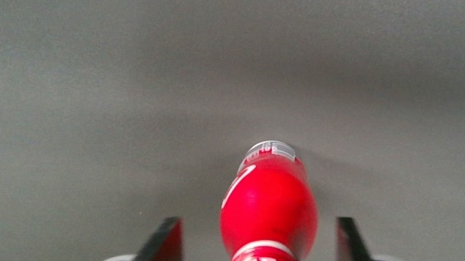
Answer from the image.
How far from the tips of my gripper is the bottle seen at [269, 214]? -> 1.3 cm
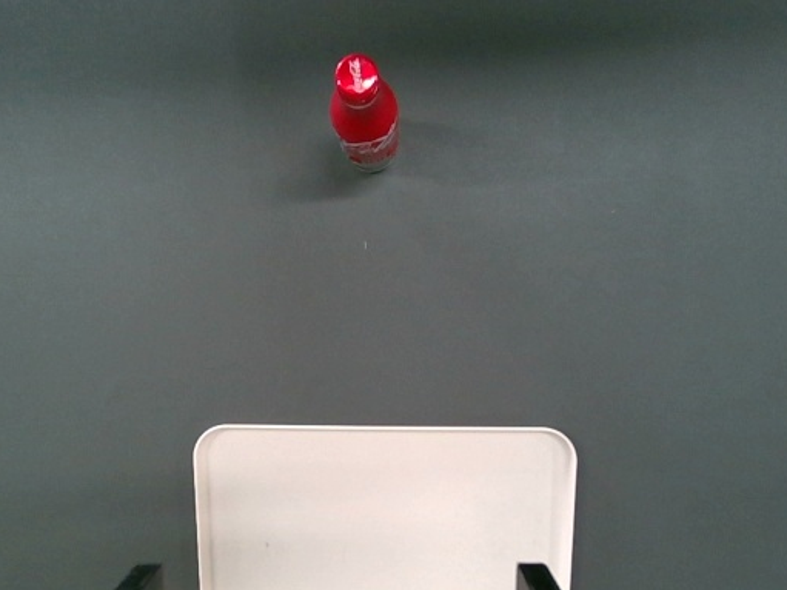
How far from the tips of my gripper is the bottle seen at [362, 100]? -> 32.4 cm
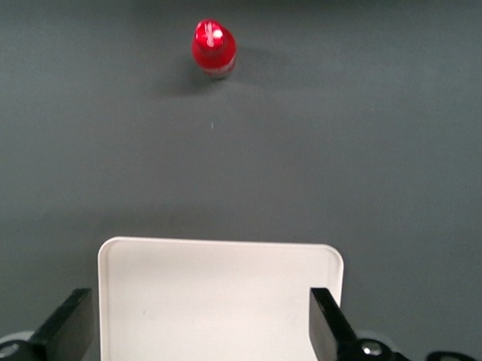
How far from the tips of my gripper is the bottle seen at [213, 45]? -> 27.0 cm
